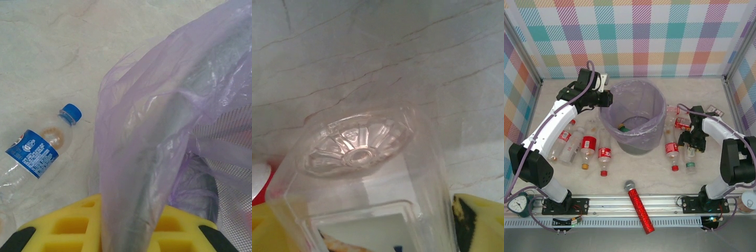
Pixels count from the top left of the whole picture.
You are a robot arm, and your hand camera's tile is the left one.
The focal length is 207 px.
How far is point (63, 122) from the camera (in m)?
0.337
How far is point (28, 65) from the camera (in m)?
0.346
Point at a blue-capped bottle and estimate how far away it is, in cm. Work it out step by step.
Pixel: (37, 158)
Edge pixels: (20, 136), (49, 167)
Size in the image = sqrt((49 - 20)^2 + (167 - 136)^2) = 42 px
Actual size: about 5.6 cm
Depth = focal length * actual size / size in the image = 207 * 5.6 / 42 = 27.6 cm
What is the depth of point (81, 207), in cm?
7.5
